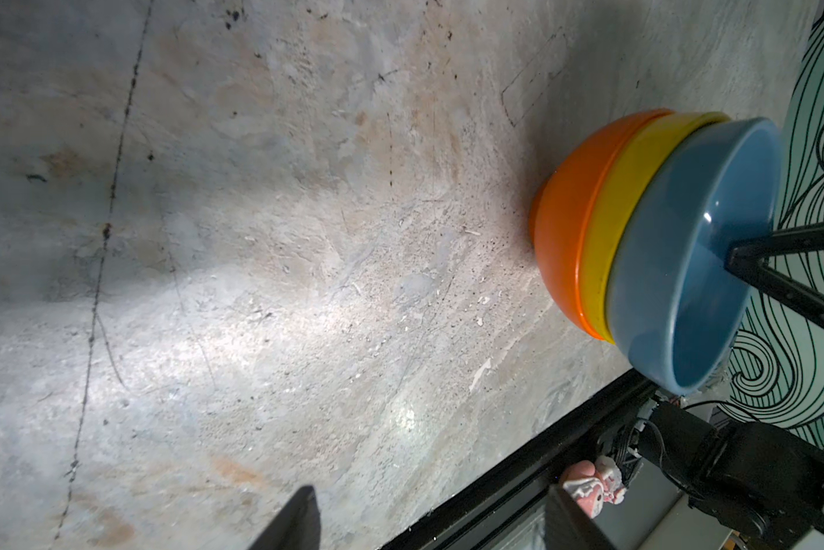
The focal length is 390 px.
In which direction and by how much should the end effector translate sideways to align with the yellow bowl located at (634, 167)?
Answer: 3.4 inches right
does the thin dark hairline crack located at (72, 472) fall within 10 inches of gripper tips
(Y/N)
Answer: Y
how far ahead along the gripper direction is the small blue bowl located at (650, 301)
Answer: Roughly 2.8 inches
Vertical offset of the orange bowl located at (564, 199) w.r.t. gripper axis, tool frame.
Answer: 1.5 inches up
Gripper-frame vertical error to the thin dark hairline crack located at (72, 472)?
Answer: 0.9 inches down
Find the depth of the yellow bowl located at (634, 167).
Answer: Roughly 6.4 inches
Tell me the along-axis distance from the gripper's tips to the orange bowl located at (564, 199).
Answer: Roughly 4.7 inches
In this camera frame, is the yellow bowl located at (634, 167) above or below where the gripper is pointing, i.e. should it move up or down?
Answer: Up
